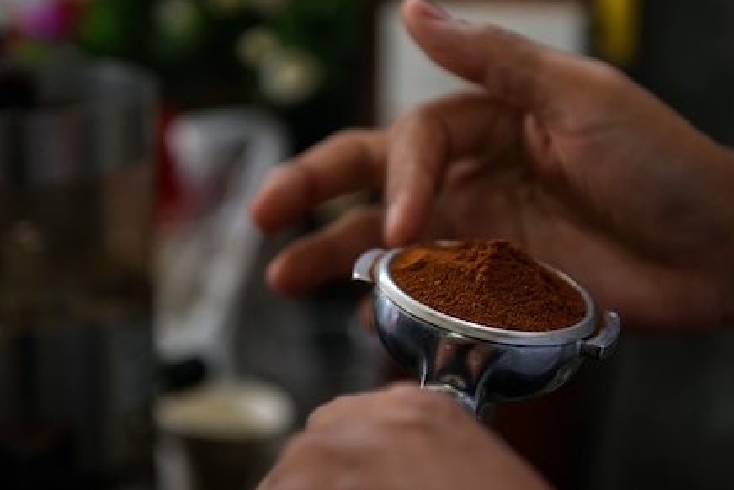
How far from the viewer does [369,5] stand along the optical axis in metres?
1.74

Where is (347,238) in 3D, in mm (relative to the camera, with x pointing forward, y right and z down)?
(820, -13, -4)

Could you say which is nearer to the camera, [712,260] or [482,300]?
[482,300]

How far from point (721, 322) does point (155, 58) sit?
42.8 inches

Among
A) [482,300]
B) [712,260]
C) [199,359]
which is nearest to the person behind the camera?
[482,300]

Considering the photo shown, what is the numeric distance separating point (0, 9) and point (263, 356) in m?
0.70

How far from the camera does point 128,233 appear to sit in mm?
906

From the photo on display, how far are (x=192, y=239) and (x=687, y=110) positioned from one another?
67 cm

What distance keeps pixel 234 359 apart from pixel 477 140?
1.86ft

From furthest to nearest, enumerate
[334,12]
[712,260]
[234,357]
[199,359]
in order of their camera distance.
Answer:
[334,12], [234,357], [199,359], [712,260]

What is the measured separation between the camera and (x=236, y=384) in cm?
119

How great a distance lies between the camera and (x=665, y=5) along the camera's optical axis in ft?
5.34

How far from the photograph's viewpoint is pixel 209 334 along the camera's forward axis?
4.19 ft

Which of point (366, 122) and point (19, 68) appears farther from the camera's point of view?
point (366, 122)

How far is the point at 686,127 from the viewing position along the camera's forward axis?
742mm

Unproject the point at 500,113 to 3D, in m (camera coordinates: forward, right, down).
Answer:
(0.78, 0.08, -0.08)

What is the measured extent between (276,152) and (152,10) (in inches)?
12.0

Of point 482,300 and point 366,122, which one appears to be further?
point 366,122

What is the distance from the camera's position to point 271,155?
155cm

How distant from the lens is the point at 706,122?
5.37ft

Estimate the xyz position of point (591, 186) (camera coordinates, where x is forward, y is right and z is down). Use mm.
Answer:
(755, 136, -36)

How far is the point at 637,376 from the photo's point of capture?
1.76 metres

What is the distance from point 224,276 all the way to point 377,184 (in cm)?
51
